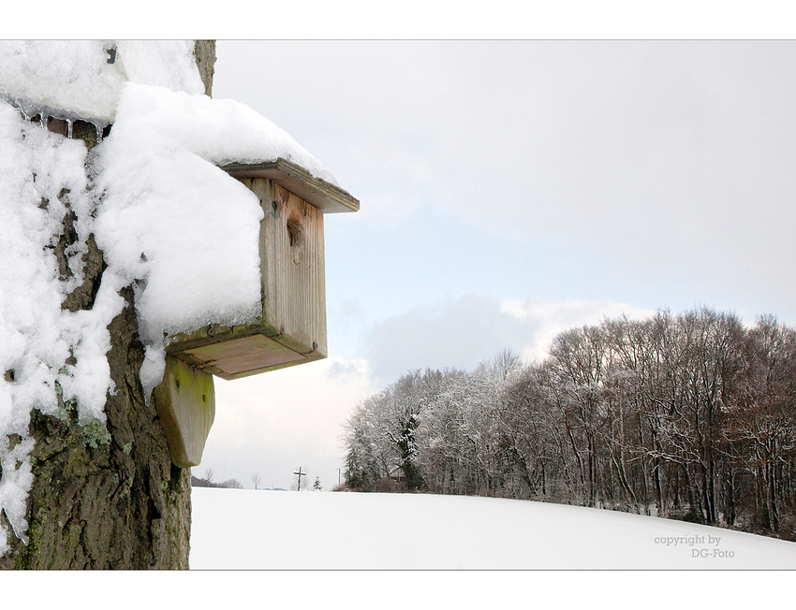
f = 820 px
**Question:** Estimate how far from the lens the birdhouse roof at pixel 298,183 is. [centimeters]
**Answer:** Maybe 102.0 cm.

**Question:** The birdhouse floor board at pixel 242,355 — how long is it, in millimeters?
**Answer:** It's about 166 mm long.

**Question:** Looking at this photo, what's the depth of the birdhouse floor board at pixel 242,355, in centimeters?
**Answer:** Roughly 99.1 cm from the viewpoint.

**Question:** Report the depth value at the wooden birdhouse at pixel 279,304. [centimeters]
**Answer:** Roughly 95.7 cm.

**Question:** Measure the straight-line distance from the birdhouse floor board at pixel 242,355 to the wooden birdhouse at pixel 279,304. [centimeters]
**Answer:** I get 8.7 cm.

